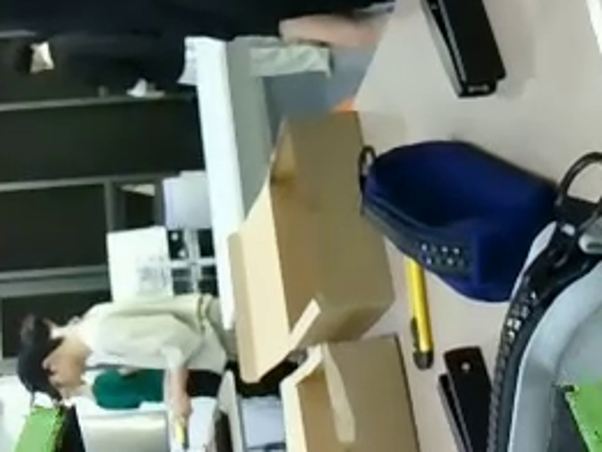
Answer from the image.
### Tell me how far into the scene the spot at (x=264, y=351) sits, measured from the camera. (in m)
1.183 meters

### Which is nearest the camera out of the spot at (x=490, y=340) and the spot at (x=93, y=197)?
the spot at (x=490, y=340)

### I want to know how far the spot at (x=266, y=305) is from the spot at (x=388, y=190). (in m)
0.554 meters

### Report the depth value at the spot at (x=266, y=305). (in m)
1.167 meters

### Estimate the distance that separates the spot at (x=257, y=160) and the spot at (x=264, y=351). (in m)
1.114 meters

